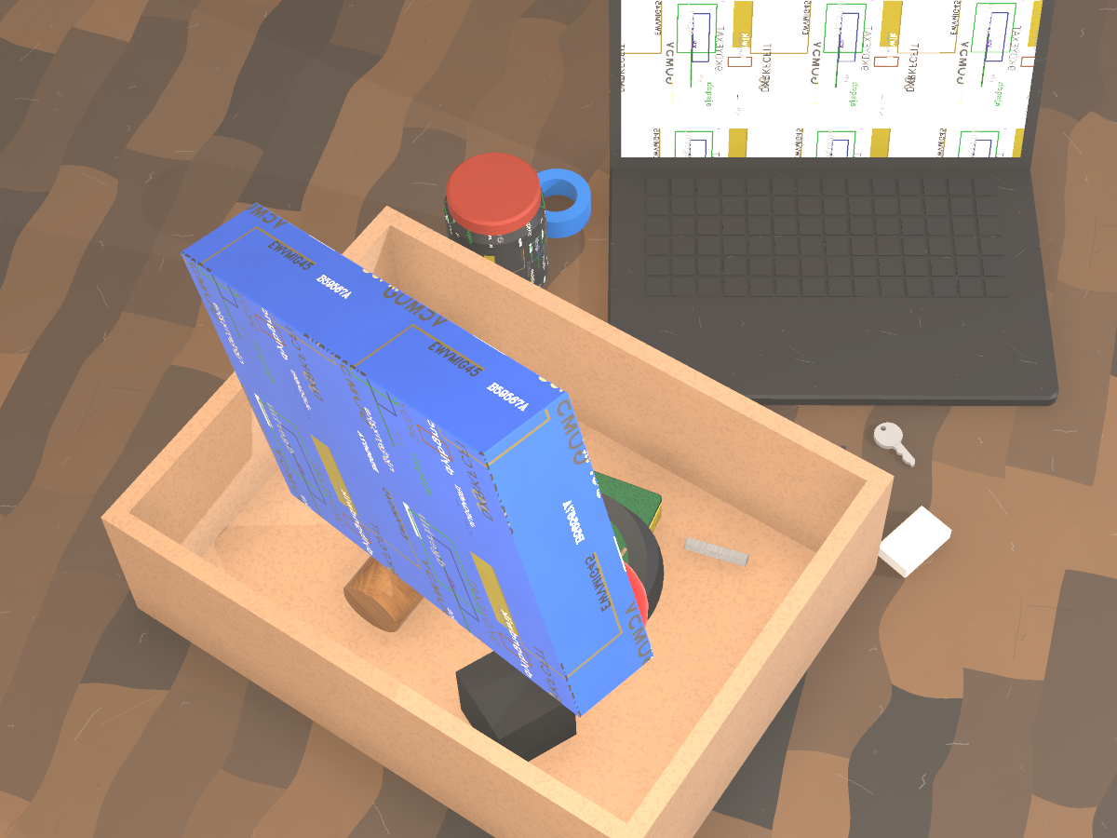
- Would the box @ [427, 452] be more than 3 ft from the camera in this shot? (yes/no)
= yes
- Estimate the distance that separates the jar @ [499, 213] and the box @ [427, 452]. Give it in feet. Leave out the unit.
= 1.3
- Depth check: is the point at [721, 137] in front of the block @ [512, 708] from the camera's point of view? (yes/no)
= no
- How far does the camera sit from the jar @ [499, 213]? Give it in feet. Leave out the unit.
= 4.8
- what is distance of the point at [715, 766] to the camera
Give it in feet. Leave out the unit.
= 4.2
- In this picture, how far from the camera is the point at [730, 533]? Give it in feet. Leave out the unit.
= 4.7
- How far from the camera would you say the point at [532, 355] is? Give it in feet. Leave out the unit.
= 4.8
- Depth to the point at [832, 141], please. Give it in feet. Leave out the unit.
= 5.2
